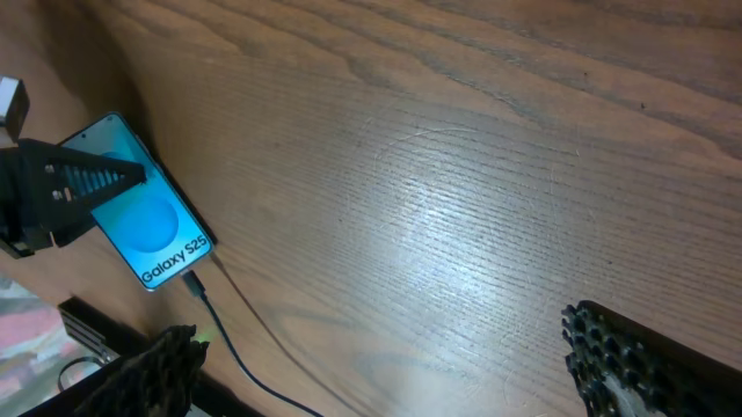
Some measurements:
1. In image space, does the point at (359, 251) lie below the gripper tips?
no
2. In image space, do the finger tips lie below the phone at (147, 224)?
yes
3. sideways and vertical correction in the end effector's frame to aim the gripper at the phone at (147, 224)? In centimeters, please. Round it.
left by 19, then down by 7
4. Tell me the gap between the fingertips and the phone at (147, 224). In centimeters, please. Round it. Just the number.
29
